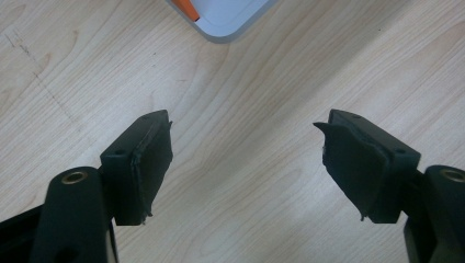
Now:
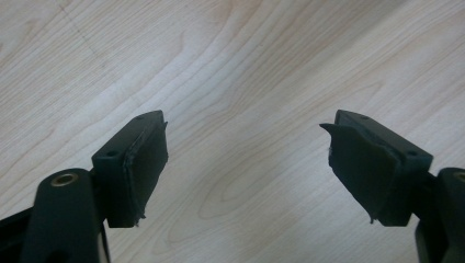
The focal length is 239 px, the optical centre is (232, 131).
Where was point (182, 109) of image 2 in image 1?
hidden
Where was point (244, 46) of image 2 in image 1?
[211, 102]
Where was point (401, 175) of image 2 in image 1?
on the gripper
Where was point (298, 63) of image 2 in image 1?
[265, 115]
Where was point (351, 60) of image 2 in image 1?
[315, 109]
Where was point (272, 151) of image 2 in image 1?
[245, 204]
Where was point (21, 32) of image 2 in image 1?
out of view
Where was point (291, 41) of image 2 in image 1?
[256, 94]
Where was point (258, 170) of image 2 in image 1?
[233, 223]
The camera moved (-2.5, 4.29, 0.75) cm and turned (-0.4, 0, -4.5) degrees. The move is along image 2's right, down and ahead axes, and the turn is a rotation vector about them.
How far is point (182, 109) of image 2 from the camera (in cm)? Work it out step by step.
Same point in image 1: hidden, so can't triangulate
Depth by eye ≈ 19.3 cm
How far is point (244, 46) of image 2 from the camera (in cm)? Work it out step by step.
Same point in image 1: (211, 102)
Lens distortion: small
With the camera's turn undone = (211, 102) rotated by (0.4, 0, 4.5) degrees = (213, 99)
Shift in y = 99 − 46 = 53 px
Pixels from centre = 99 − 131 = -32 px
Depth = (focal length × move down − pixels from centre × move ahead) / shift = (239 × 4.29 − (-32) × 0.75) / 53 = (1025.31 − (-24)) / 53 = 1049.31 / 53 = 19.8 cm
